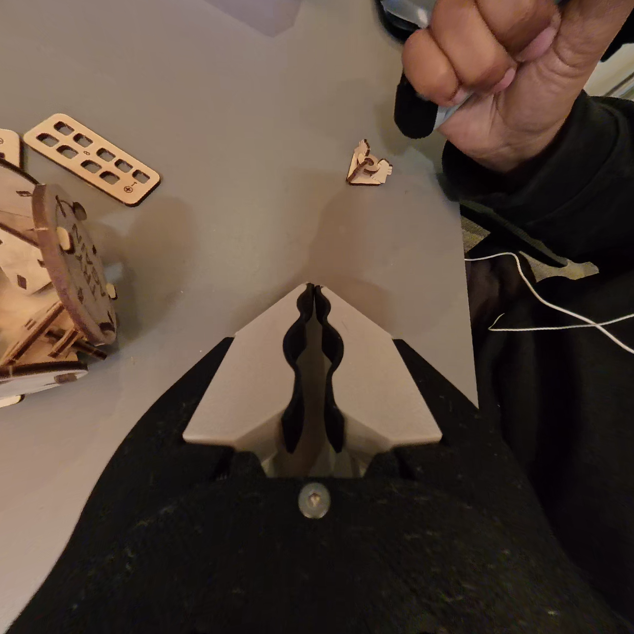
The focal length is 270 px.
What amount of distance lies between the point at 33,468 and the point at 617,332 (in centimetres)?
35.9

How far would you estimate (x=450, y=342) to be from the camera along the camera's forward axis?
0.194 meters

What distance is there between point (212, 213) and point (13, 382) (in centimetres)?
11.4

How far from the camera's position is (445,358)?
0.618 feet

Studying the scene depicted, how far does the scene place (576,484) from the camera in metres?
0.186

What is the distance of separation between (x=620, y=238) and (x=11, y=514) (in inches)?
16.74

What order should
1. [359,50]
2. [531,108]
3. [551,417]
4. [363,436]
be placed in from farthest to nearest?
[359,50]
[551,417]
[531,108]
[363,436]

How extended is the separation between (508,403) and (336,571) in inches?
10.09

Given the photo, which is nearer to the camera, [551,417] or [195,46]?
[195,46]

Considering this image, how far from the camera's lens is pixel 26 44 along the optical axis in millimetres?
142

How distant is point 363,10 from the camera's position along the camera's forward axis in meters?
0.265

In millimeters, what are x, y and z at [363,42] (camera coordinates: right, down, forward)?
(44, -256, 252)

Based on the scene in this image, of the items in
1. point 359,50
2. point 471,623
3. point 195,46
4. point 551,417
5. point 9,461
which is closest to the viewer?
point 471,623

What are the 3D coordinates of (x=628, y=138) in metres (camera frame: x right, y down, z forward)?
(0.222, -0.127, 0.190)

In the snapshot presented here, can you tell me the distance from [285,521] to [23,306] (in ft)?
0.437

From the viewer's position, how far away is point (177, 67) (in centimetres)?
17.2

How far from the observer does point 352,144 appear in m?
0.212

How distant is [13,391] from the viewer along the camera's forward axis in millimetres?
85

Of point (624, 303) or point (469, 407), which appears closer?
point (469, 407)

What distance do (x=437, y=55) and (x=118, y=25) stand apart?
18.9 centimetres

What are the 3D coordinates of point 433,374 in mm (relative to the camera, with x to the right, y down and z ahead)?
(36, 18, 82)

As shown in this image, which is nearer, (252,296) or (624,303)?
(252,296)

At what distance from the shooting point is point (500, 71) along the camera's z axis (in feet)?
0.408
